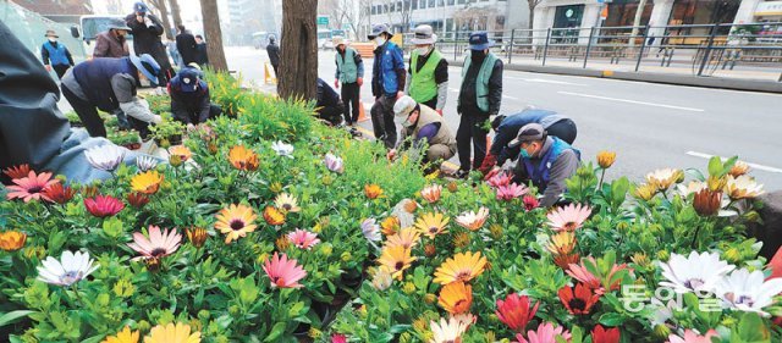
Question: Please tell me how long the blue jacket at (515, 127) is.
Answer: 0.70 meters

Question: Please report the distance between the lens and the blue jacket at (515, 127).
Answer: 4.37 meters

